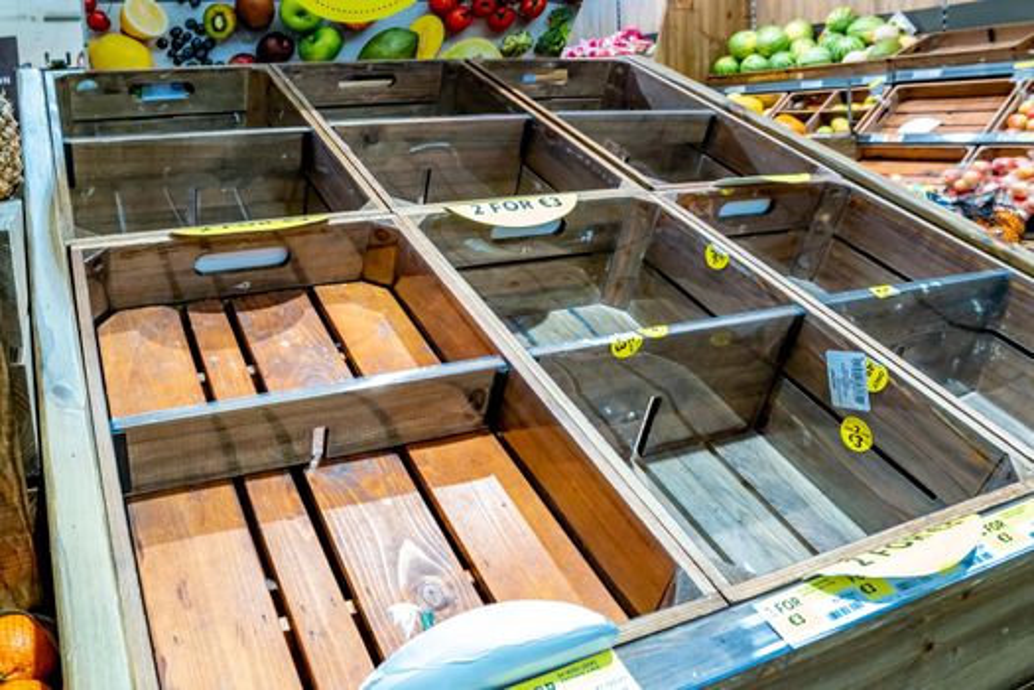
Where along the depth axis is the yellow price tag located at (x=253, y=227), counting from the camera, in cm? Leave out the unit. 143.8
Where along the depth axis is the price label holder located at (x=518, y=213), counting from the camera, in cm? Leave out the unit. 152.1
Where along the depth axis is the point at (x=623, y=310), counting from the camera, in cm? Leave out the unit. 174.3
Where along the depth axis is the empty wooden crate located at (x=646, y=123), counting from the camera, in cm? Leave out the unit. 200.9
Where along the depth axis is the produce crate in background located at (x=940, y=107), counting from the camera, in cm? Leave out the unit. 295.7
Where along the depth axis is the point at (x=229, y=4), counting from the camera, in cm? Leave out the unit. 298.4
